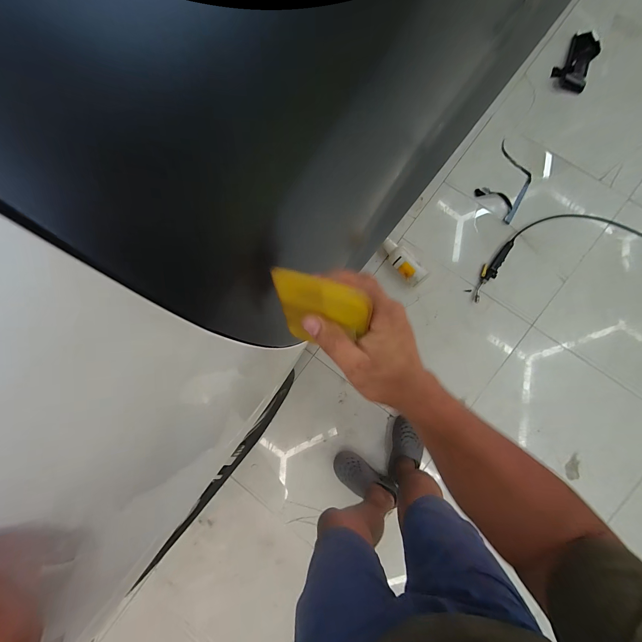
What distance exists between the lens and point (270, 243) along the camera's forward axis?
0.576m

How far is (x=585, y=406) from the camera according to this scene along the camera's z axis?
3.375 feet

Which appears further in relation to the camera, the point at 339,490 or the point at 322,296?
the point at 339,490

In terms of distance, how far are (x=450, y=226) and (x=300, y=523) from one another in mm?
1301

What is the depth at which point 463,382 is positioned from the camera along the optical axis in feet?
3.579

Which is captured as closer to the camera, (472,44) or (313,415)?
(472,44)

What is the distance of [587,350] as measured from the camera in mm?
1040

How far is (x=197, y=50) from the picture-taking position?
0.408 meters

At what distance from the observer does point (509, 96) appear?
3.728 feet

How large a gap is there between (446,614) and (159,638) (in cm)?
158.1

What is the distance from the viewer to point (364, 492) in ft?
3.288

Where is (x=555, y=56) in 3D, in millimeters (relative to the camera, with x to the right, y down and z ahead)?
(937, -1057, 1131)

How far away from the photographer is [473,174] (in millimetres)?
1137

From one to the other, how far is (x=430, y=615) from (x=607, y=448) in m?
1.056

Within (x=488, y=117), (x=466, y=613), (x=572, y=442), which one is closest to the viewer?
(x=466, y=613)

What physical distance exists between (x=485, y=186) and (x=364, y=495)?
1268mm

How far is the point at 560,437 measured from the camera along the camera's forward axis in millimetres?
1030

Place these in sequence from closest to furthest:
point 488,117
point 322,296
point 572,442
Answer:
point 322,296, point 572,442, point 488,117

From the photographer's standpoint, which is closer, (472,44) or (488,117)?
(472,44)

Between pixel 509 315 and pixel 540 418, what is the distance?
0.406 meters

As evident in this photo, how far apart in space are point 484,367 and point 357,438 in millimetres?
562

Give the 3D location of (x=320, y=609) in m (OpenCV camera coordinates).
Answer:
(0.000, 0.525, 0.515)

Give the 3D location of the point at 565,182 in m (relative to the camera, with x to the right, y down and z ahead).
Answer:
(0.991, -0.562, 1.150)
